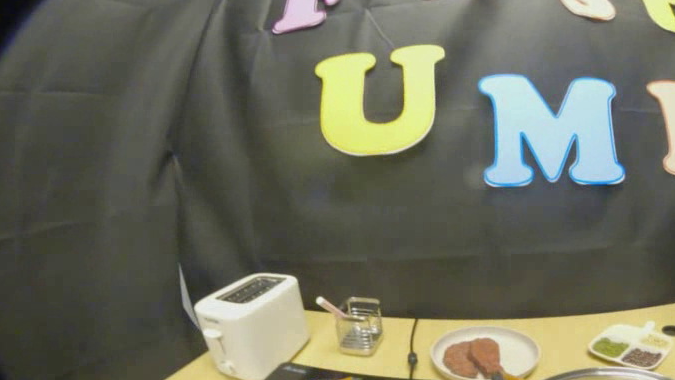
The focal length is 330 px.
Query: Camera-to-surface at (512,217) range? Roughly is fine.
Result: ~688mm
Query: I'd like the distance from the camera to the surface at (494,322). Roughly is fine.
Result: ~650mm
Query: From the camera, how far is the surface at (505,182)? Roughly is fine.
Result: ~698mm
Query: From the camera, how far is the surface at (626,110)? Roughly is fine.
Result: ~558mm
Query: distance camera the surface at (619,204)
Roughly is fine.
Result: ~569mm
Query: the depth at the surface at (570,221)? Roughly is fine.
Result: ~626mm
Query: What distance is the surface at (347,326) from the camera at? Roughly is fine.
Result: ~632mm
